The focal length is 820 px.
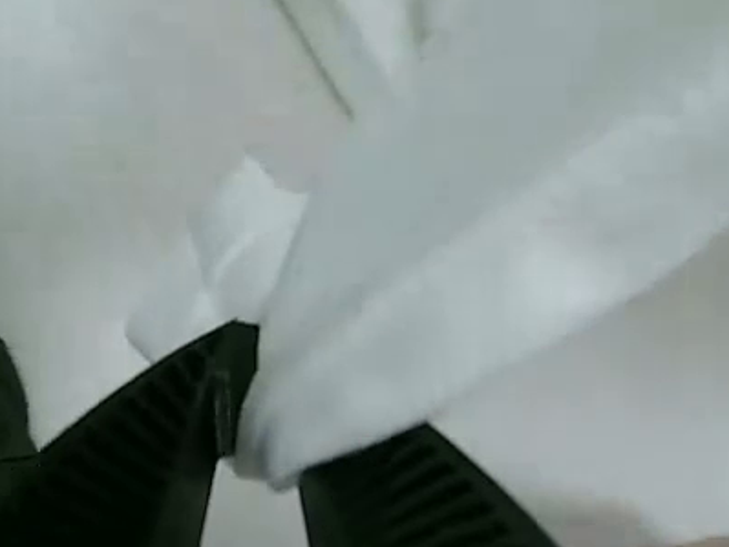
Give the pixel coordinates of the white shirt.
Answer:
[596,125]

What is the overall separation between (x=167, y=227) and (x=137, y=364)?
1.81 inches

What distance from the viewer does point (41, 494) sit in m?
0.091

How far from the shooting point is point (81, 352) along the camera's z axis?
266 millimetres

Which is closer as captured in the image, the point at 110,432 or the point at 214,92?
the point at 110,432

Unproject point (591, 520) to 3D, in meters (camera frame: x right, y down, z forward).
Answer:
(0.066, 0.072, 0.252)

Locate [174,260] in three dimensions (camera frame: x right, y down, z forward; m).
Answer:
(-0.060, -0.004, 0.256)

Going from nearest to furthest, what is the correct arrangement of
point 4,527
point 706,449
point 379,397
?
point 4,527, point 379,397, point 706,449

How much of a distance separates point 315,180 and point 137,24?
7.2 centimetres

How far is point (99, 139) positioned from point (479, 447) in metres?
0.150

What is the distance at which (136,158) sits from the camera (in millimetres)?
252

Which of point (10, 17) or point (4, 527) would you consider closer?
point (4, 527)

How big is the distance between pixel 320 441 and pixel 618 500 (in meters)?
0.160

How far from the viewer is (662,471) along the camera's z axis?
0.245 m

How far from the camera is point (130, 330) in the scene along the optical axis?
0.262 meters

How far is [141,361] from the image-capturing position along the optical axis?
263 millimetres

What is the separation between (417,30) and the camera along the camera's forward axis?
232 mm

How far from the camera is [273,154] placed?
0.803 ft
